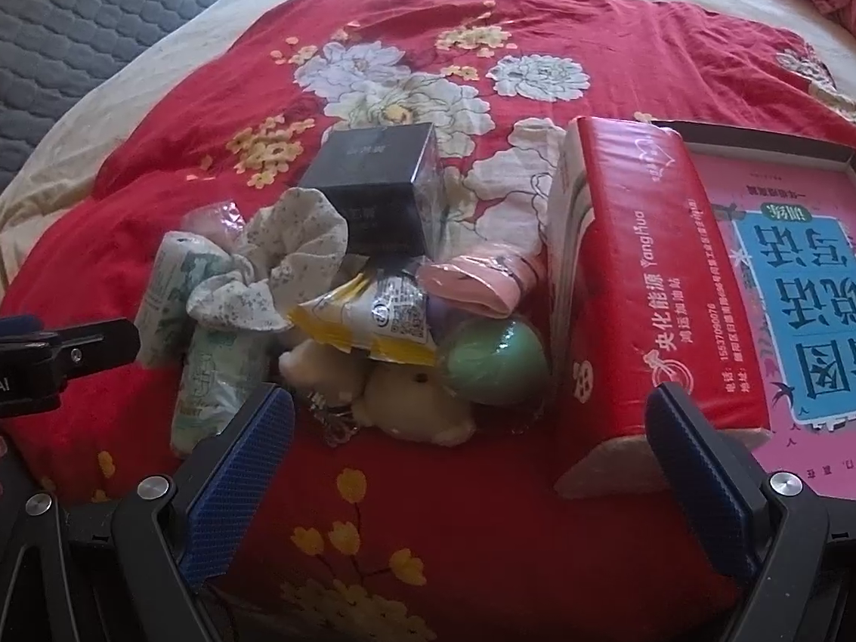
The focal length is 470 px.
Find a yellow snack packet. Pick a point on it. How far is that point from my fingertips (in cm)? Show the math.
Where the fingertips would meet: pixel (477, 386), depth ≈ 12.9 cm
Yellow snack packet: pixel (369, 314), depth ≈ 20.2 cm
Ahead = object depth − fingertip depth = 20.2 − 12.9 = 7.3 cm
Right of the fingertips ≈ -4.7 cm
Down from the fingertips ≈ -1.2 cm
Total distance = √(ahead² + right² + down²) = √(7.3² + (-4.7)² + (-1.2)²) = 8.8 cm
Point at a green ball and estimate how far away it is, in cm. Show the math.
Location: (498, 365)
Opposite edges: (440, 365), (546, 361)
Apparent size = √((546 − 440)² + (365 − 361)²) = 106 px
Actual size ≈ 4.8 cm
Depth = focal length × actual size / apparent size = 470 × 4.8 / 106 = 21.3 cm
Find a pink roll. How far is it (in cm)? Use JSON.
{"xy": [474, 282], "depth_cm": 19.7}
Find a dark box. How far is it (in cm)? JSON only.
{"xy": [377, 186], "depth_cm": 25.4}
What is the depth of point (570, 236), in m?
0.214
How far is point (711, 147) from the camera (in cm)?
34.1
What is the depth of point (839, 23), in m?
0.665
